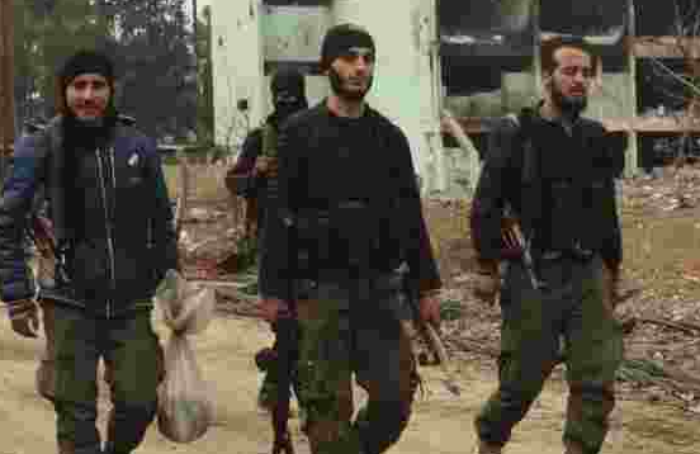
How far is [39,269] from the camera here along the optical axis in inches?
231

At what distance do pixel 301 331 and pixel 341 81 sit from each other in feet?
3.18

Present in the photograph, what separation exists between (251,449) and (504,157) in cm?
247

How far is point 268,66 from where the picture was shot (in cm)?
5241

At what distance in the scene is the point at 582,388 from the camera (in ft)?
20.5

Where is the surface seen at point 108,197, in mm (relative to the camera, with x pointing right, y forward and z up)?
(-932, 5805, 116)

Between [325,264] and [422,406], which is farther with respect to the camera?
[422,406]

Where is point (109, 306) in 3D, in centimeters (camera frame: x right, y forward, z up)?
(-92, 578, -30)

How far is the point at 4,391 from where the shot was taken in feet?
33.7

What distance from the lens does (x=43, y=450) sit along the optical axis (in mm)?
7957

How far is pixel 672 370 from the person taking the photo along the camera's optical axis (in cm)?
995

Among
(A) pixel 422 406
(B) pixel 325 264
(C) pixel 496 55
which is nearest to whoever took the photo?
(B) pixel 325 264

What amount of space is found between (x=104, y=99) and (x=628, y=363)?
5.74 meters

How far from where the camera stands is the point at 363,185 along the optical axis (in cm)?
572

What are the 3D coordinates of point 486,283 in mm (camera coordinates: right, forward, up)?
(591, 6431, -245)

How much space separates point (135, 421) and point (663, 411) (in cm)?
421

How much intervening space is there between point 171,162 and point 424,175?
14.7 meters

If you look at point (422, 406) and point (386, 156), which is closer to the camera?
point (386, 156)

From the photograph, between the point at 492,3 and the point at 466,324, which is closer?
the point at 466,324

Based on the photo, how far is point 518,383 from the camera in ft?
21.1

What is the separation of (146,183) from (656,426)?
152 inches

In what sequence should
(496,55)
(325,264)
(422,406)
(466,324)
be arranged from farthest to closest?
(496,55), (466,324), (422,406), (325,264)

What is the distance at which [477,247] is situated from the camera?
250 inches
